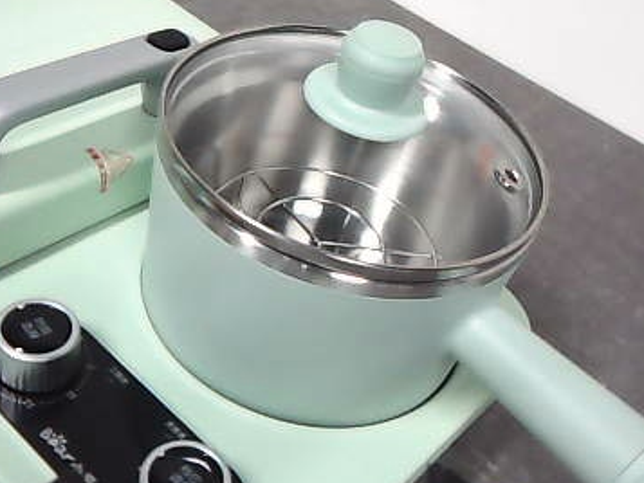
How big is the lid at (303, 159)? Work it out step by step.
True size ≈ 15.4 cm
Endpoints: (163, 159), (538, 159)
Size in pixels = 538 - 163 = 375 px
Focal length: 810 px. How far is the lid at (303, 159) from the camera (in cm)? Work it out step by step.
Distance = focal length * true size / size in pixels = 810 * 15.4 / 375 = 33.3 cm
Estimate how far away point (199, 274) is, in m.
0.305
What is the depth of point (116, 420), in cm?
31.6
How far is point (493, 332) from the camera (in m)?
0.302
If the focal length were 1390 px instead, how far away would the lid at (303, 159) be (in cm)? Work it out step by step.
Distance = focal length * true size / size in pixels = 1390 * 15.4 / 375 = 57.1 cm
